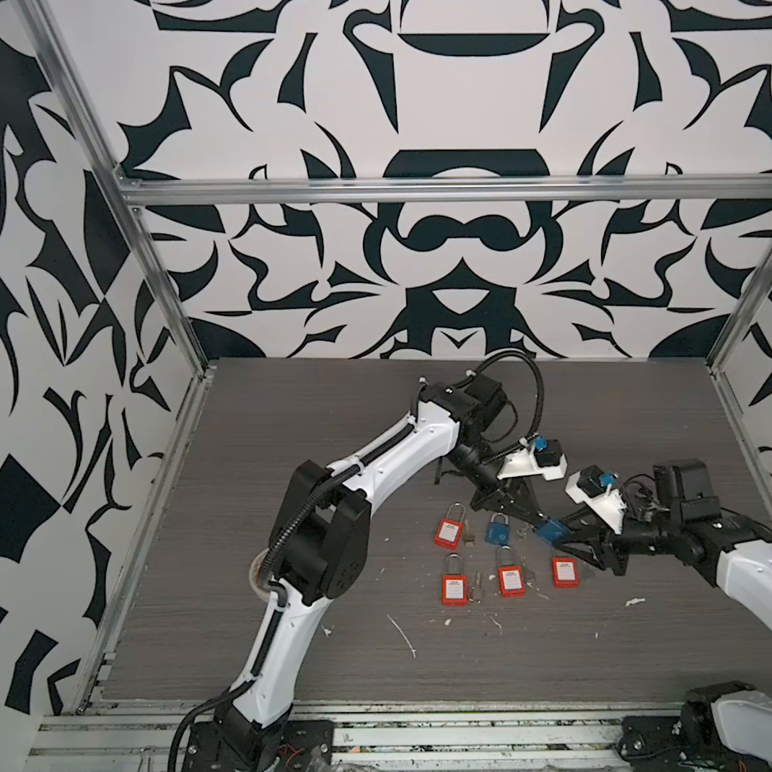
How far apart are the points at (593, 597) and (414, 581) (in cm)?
30.1
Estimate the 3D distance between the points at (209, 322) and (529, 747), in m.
1.026
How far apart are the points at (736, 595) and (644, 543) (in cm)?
14.3
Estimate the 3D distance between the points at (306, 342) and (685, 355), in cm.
87.5
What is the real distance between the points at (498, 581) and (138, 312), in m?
0.838
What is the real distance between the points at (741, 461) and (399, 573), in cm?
71.5
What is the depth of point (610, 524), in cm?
72.7
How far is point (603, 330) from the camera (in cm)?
123.4
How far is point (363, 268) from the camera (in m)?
1.109
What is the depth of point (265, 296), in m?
1.154
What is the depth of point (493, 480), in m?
0.776
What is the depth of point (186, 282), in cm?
112.3
